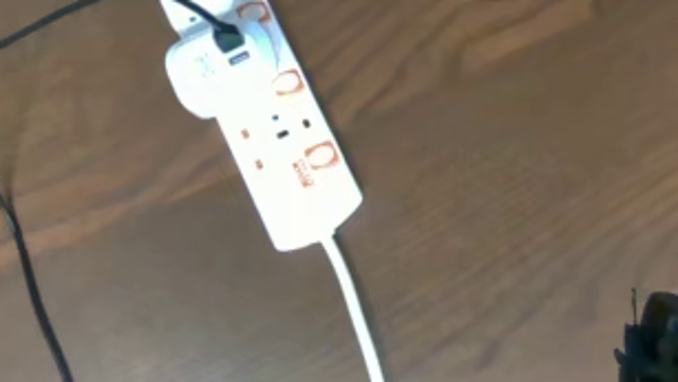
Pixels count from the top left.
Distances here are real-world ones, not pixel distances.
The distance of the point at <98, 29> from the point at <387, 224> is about 9.8 inches.
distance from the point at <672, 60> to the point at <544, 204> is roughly 5.2 inches
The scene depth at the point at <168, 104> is 19.5 inches.
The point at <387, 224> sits 19.5 inches from the camera.
